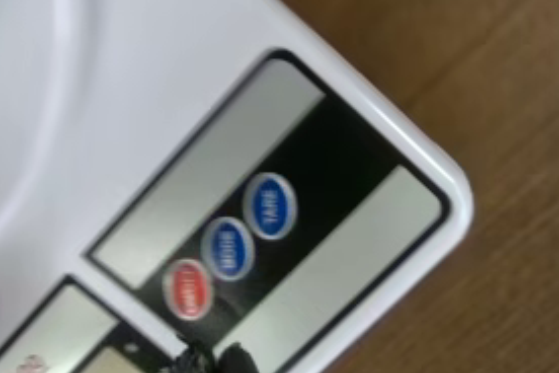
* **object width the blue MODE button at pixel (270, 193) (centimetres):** 1.2
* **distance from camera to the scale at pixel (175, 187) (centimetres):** 15.2
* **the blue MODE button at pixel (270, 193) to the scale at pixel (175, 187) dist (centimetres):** 2.2
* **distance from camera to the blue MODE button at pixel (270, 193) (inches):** 5.9
